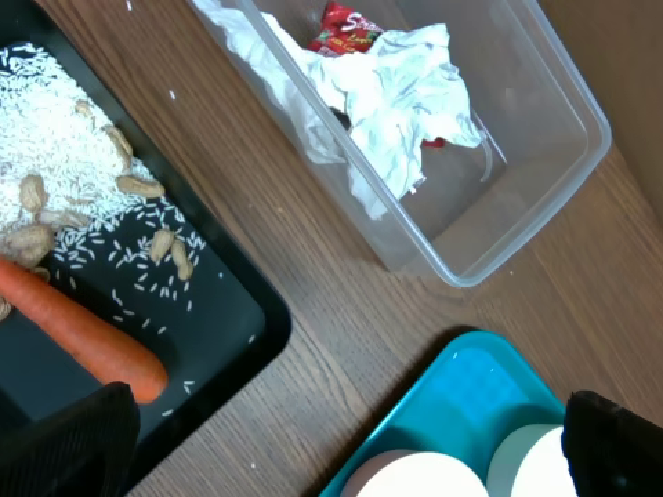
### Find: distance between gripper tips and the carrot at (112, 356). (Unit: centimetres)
22.2

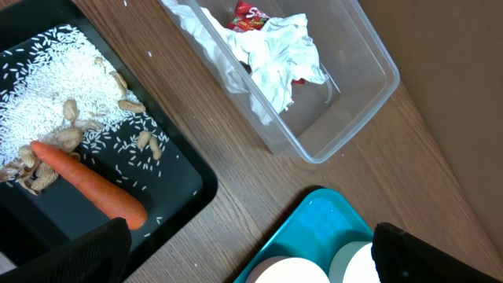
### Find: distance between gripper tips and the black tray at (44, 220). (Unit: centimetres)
27.8

